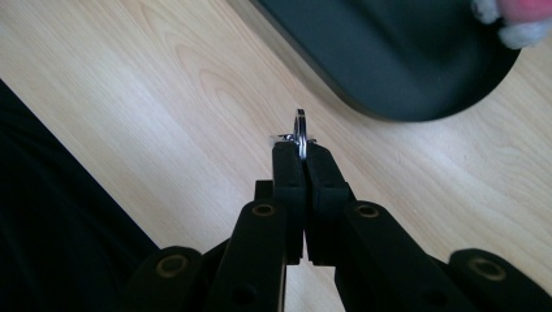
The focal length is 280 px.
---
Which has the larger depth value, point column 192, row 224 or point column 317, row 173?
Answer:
point column 192, row 224
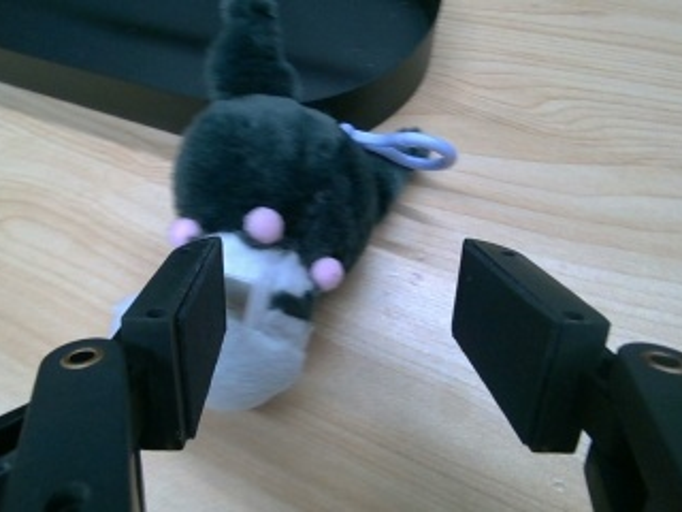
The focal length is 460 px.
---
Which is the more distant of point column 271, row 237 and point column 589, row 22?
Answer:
point column 589, row 22
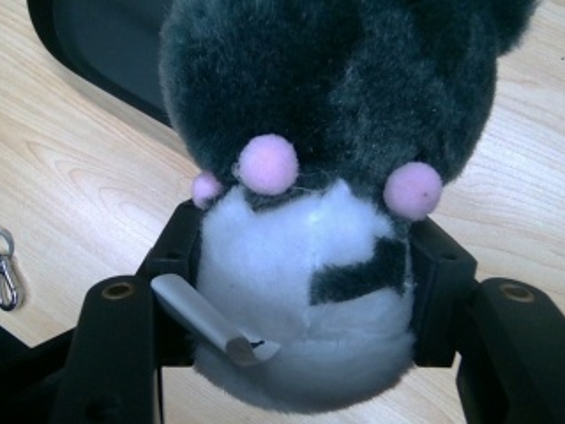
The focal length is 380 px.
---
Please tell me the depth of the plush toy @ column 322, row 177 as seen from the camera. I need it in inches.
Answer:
2.9
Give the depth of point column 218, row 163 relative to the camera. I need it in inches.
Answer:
3.1
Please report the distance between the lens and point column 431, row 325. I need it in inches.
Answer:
3.1
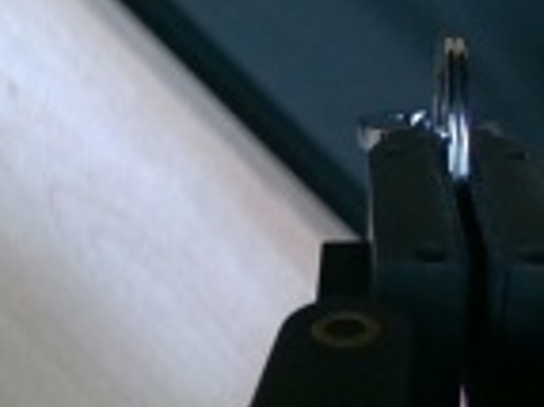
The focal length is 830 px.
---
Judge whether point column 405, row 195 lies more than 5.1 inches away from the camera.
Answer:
No
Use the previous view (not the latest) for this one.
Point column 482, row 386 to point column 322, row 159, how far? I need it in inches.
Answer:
1.9
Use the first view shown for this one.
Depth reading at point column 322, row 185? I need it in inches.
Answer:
3.2
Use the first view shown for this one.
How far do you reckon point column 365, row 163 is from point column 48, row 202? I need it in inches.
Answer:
11.4
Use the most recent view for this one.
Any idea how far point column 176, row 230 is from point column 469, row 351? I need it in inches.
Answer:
8.9
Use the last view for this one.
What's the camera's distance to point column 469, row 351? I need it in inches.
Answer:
3.3
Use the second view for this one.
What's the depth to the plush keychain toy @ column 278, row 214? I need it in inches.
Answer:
5.3
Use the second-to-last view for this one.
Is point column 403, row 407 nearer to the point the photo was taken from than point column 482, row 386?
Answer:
No
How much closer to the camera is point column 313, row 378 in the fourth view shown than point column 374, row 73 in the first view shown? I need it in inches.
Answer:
6.6
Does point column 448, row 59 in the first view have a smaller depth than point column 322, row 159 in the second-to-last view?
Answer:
No
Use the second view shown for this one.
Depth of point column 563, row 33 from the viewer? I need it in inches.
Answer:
9.6
